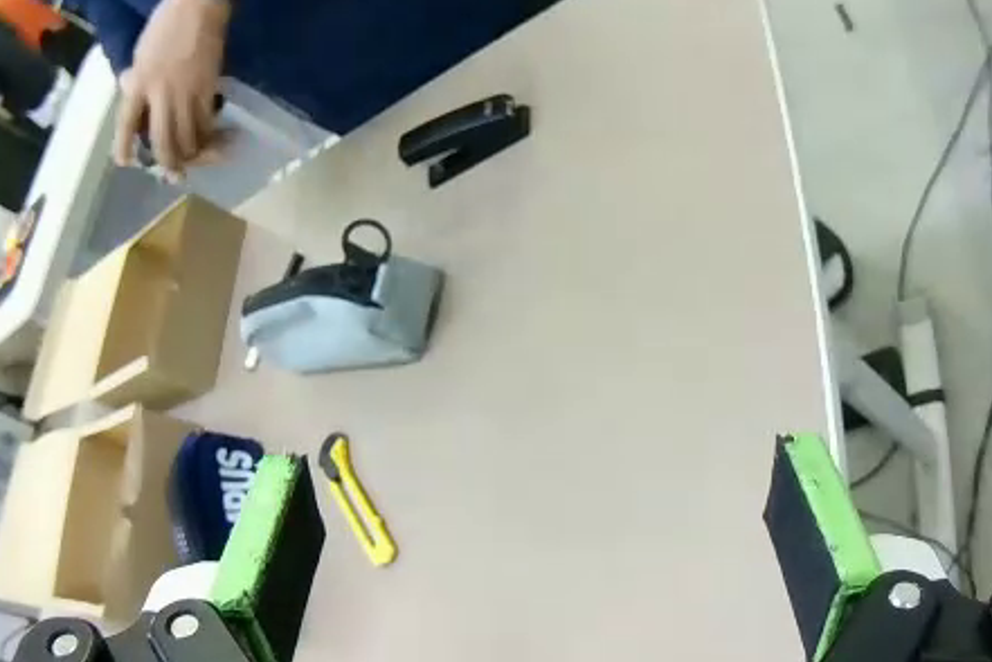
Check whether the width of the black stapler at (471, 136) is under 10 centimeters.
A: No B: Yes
B
